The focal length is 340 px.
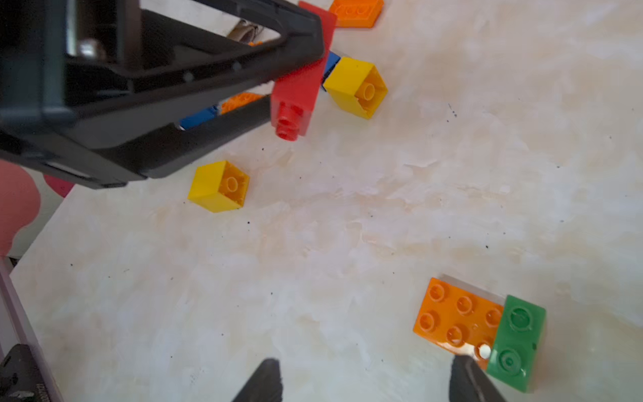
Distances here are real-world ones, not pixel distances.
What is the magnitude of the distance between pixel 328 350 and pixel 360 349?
2.3cm

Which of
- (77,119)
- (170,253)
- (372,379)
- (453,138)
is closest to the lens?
(77,119)

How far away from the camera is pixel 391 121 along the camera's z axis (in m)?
0.279

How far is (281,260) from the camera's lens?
0.281 m

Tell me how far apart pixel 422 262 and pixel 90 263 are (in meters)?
0.395

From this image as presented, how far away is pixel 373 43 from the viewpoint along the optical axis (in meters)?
0.334

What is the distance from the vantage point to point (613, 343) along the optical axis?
0.150 metres

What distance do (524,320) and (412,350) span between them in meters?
0.079

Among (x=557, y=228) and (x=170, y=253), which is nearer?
(x=557, y=228)

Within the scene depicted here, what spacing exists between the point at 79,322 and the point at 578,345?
444 mm

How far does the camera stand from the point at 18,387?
1.257ft

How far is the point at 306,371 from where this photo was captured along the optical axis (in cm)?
23.1

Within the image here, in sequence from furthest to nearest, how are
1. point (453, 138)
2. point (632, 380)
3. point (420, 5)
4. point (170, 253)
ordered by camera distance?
point (170, 253), point (420, 5), point (453, 138), point (632, 380)

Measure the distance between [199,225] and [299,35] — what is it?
0.857ft

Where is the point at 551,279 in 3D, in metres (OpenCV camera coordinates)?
(0.126, 0.040, 0.174)

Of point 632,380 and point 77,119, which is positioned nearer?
point 77,119

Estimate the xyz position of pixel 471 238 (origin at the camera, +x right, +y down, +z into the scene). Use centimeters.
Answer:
(9.6, 2.2, 20.6)

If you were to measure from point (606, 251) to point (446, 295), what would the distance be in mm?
87

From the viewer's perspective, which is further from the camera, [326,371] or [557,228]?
[326,371]

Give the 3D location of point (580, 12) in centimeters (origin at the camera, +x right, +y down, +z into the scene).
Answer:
(19.4, -13.1, 22.6)

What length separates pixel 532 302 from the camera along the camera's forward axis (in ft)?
0.574

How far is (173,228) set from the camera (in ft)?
1.233

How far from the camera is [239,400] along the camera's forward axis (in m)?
0.083
